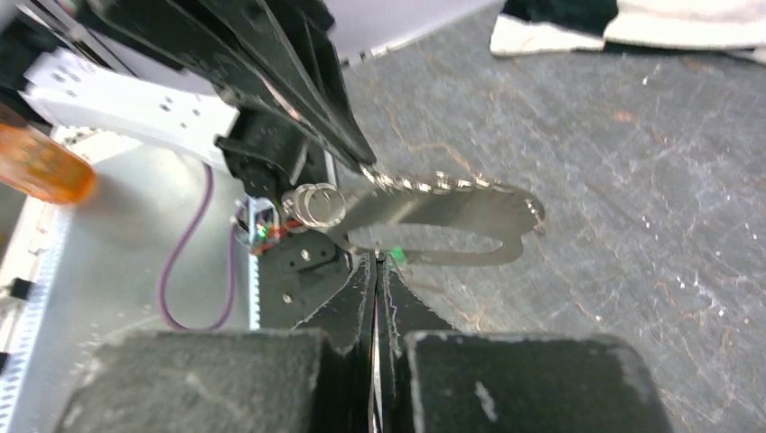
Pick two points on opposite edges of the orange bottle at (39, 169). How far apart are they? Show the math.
Physical size ≈ 9.5 cm
Edge pixels: (28, 194), (53, 140)
Size in pixels = sqrt((53 - 28)^2 + (194 - 140)^2) = 60 px
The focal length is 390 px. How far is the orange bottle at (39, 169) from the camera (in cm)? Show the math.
Depth = focal length * physical size / size in pixels = 390 * 9.5 / 60 = 61.8 cm
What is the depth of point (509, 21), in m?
0.527
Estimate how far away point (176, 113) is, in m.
0.379
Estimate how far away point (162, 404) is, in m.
0.030
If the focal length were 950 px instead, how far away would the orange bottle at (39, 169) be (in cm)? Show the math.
Depth = focal length * physical size / size in pixels = 950 * 9.5 / 60 = 150.4 cm
